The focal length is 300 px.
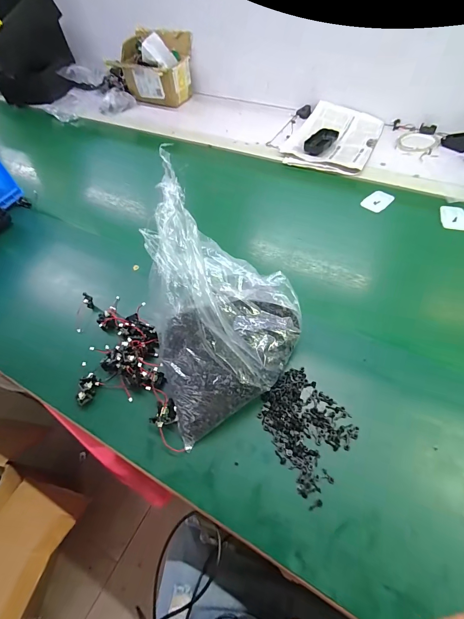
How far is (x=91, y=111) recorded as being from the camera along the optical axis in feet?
3.237

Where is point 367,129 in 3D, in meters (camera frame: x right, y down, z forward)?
(0.359, -0.477, 0.803)

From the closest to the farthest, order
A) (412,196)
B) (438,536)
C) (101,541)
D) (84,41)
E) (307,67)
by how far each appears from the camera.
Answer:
(438,536), (412,196), (307,67), (101,541), (84,41)

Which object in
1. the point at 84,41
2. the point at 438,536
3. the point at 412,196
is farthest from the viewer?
the point at 84,41

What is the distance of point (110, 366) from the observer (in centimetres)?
43.6

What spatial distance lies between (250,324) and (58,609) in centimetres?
105.5

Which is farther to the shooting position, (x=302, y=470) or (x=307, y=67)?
(x=307, y=67)

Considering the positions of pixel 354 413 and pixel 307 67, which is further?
pixel 307 67

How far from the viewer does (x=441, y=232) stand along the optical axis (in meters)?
0.575

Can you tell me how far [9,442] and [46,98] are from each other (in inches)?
45.97

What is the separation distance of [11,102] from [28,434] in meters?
1.177

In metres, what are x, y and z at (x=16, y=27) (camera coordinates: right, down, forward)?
(-0.664, -0.866, 0.930)

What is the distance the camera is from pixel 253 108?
0.942 m

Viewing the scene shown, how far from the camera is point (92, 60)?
1.071m

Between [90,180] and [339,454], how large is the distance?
4.254 ft

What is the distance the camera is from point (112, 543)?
3.045 feet

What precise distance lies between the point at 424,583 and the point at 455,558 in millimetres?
41

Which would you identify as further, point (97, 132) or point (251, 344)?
point (97, 132)

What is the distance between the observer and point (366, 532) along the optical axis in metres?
0.320

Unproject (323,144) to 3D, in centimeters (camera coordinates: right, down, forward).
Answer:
(22.6, -40.6, 74.4)

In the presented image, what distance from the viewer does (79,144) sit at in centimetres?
111.8

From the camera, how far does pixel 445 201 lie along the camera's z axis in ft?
2.038

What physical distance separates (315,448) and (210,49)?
1.170 meters
